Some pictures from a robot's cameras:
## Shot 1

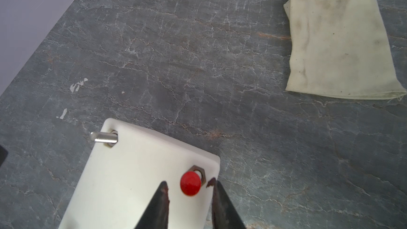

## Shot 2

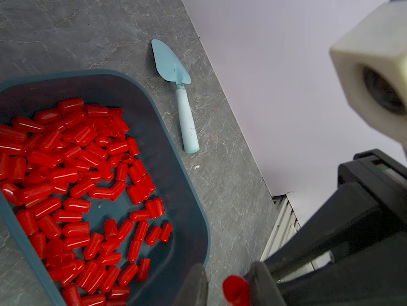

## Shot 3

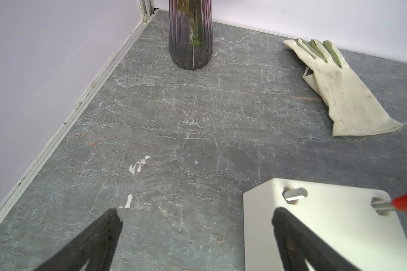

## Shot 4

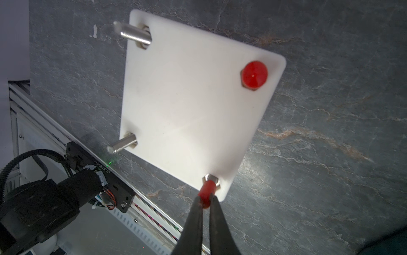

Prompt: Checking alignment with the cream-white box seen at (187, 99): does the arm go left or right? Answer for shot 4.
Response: left

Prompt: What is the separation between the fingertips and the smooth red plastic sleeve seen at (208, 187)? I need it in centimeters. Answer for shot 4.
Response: approx. 1.1 cm

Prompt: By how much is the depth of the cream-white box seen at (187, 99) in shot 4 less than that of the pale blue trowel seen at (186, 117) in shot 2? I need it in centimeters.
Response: 27.5 cm

